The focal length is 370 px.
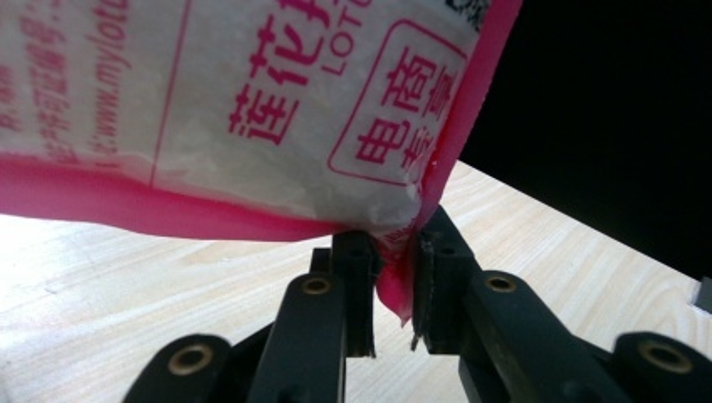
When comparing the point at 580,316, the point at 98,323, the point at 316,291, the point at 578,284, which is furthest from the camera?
the point at 578,284

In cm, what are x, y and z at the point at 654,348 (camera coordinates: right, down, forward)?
(4.7, 2.3, 5.7)

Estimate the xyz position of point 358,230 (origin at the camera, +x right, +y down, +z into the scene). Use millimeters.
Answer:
(1, 7, 87)

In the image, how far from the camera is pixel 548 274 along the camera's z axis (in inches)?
8.99

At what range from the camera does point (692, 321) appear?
0.704ft

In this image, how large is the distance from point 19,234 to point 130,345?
0.096 m

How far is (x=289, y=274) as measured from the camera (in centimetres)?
18.9

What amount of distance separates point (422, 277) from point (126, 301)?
0.460 ft

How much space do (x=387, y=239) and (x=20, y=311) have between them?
0.515 ft

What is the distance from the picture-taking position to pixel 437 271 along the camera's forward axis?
76 mm

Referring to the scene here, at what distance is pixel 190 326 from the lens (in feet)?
0.502

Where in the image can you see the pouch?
[252,108]

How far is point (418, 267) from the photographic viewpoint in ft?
0.276

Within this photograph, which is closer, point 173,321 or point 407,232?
point 407,232

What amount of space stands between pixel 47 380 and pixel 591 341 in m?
0.237

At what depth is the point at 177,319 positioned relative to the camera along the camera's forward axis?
154 millimetres

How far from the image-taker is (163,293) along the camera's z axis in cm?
16.5

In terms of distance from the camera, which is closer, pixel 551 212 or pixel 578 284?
pixel 578 284
